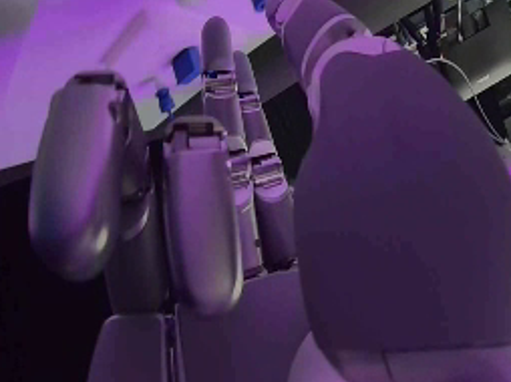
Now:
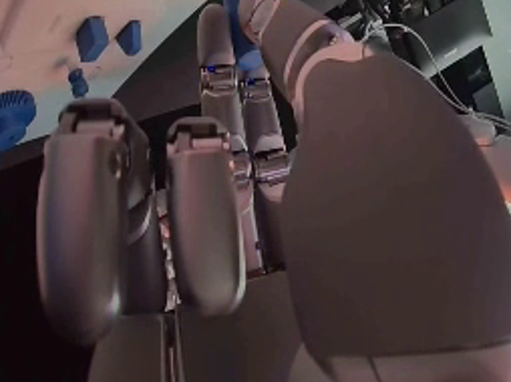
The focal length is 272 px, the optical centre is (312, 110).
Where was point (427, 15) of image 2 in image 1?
[461, 40]
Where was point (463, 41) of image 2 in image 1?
[496, 67]
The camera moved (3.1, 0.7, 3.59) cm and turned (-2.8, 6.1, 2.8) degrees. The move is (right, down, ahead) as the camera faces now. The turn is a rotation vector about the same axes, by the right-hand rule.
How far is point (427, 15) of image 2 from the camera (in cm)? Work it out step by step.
Match in image 1: (461, 40)
Lens distortion: too large to triangulate
Depth ≈ 142.2 cm
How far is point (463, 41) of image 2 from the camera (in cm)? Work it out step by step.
Match in image 1: (496, 67)
Lens distortion: too large to triangulate
Depth ≈ 135.2 cm
